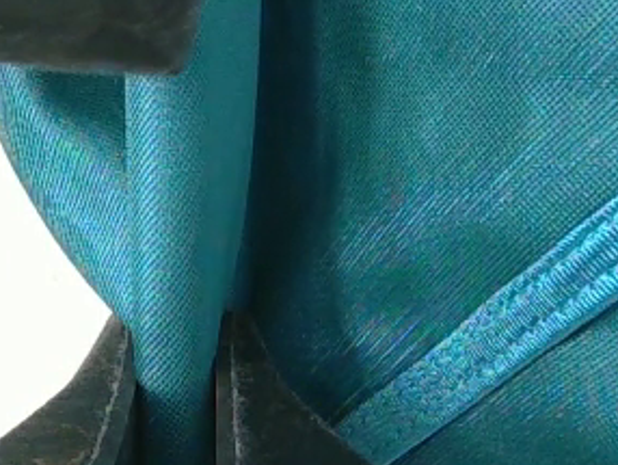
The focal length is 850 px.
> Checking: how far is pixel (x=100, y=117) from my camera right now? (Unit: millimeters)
about 117 mm
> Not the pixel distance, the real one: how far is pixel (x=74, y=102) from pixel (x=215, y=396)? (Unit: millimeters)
about 46 mm
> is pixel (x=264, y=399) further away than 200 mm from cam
no
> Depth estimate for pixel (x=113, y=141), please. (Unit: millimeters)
about 116 mm
